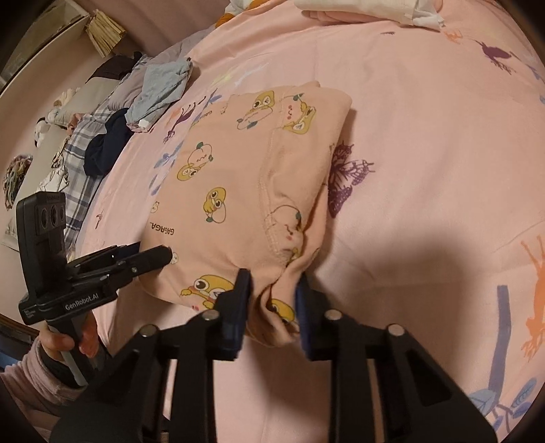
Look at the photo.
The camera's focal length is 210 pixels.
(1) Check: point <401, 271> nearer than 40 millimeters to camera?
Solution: no
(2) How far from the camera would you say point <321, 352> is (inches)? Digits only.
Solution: 2.5
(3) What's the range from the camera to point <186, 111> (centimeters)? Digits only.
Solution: 33.7
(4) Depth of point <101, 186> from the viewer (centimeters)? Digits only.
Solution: 52.9
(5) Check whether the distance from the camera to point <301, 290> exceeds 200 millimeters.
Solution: no
